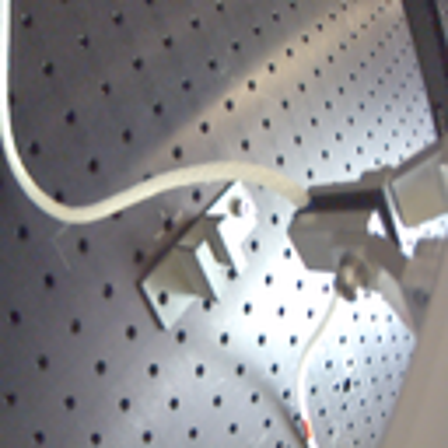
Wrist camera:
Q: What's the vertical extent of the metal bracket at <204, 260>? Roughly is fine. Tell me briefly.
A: In this pose, the height of the metal bracket at <204, 260> is 0.03 m.
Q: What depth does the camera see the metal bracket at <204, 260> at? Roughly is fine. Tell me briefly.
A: Measured from the camera, the metal bracket at <204, 260> is 0.21 m away.
